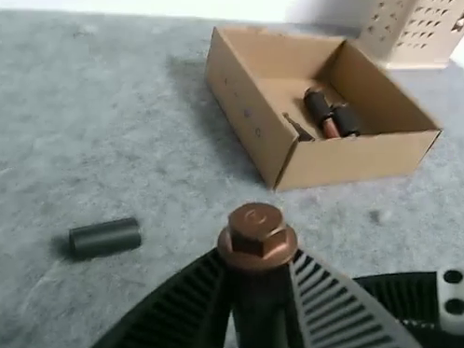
Q1. How wide do my fingers need to spread to hold the copper bolt @ <256, 243>? Give it in centimeters. Roughly is fine. Don't use digits.
A1. two centimetres

Q2. Which of the copper bolt @ <256, 243> and the cardboard box @ <261, 70> is the camera farther from?
A2. the cardboard box

Q3. Can you estimate how far the copper bolt @ <256, 243> is from the cream perforated container @ <429, 1>? Give it in centimeters. Roughly is fine. Don't use digits.
A3. forty-seven centimetres

